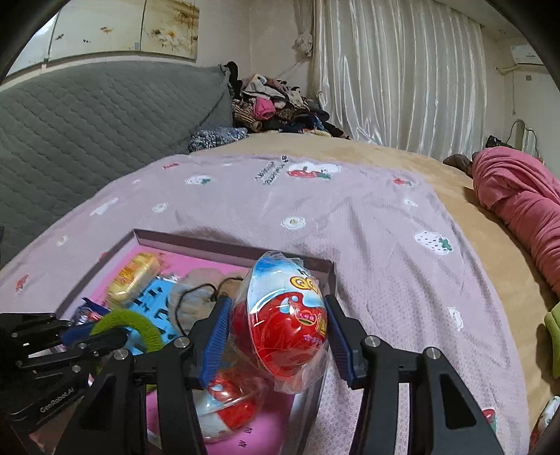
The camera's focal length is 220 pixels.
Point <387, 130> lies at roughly 181.2 centimeters from the camera.
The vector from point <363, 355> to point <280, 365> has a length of 3.5 centimeters.
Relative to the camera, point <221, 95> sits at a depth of 118.9 centimeters.
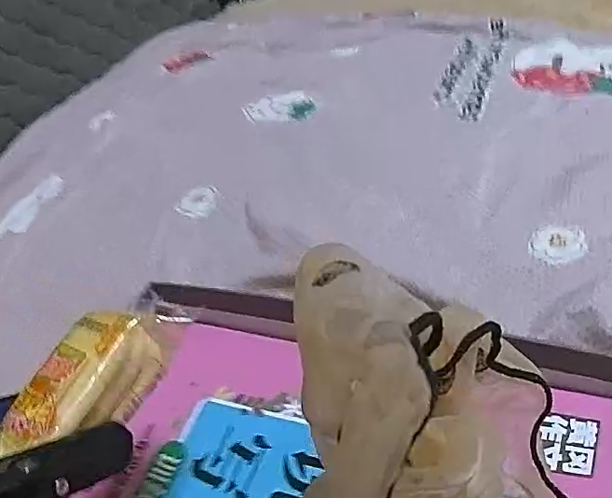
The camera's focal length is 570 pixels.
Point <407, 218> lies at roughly 37.7 centimeters from the camera.
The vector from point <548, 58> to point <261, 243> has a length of 37.9 centimeters.
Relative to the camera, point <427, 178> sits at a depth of 40.7 centimeters.
